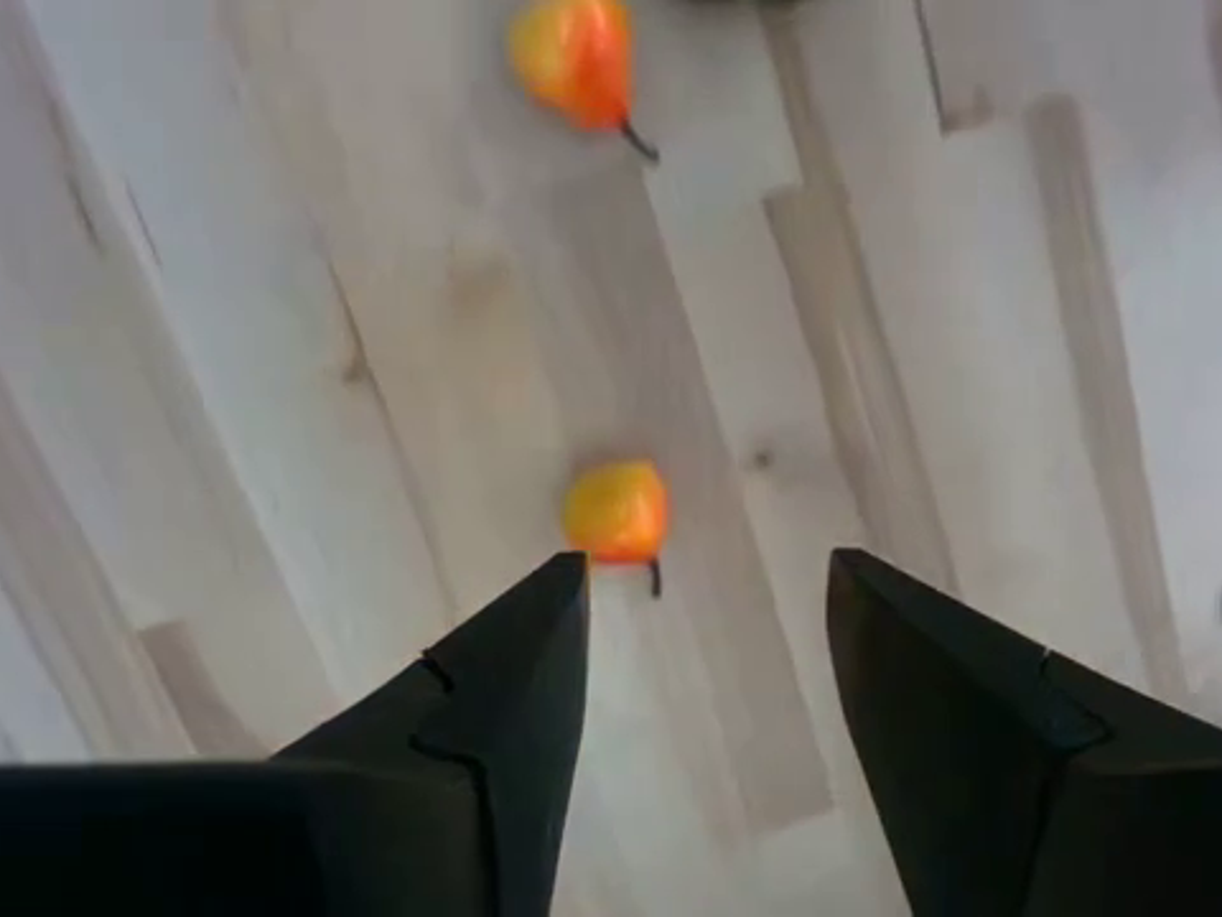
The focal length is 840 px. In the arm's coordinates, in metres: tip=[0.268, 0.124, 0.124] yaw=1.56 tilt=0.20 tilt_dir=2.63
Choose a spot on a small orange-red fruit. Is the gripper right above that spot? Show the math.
Small orange-red fruit: pixel (617, 510)
Going straight down, the gripper lands at: (642, 432)
Gap right in the image ≈ -0.009 m
Gap up in the image ≈ -0.017 m
Image right, in the arm's axes = (cos(yaw), sin(yaw)) = (cos(1.56), sin(1.56)) = (0.011, 1.000)
Image up, in the arm's axes = (-sin(yaw), cos(yaw)) = (-1.000, 0.011)
Move = gap right * image right + gap up * image up = -0.009 * (0.011, 1.000) + (-0.017) * (-1.000, 0.011) = (0.017, -0.009) m
New position = tip + move = (0.268, 0.124) + (0.017, -0.009) = (0.285, 0.115) m
Length of the move = sqrt(0.017^2 + (-0.009)^2) = 0.019 m
Lined up (within 0.02 m)? 0.019 < 0.02, so yes
